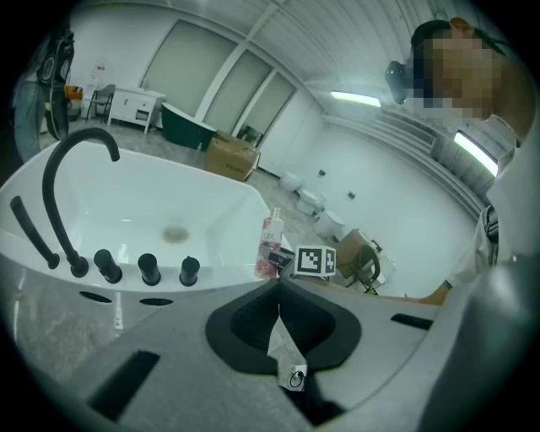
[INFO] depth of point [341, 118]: 279 cm
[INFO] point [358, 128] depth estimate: 249 cm
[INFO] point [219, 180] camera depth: 84 cm
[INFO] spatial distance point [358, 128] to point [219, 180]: 358 cm
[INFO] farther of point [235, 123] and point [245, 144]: point [235, 123]
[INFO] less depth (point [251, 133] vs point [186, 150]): point [186, 150]
